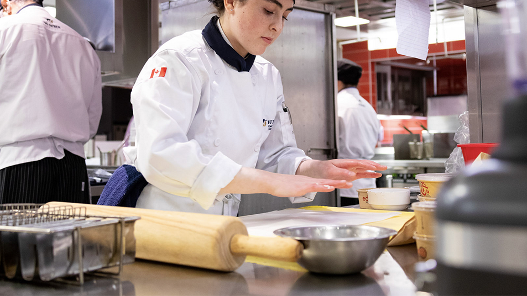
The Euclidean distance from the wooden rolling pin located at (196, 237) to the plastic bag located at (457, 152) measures 4 feet.
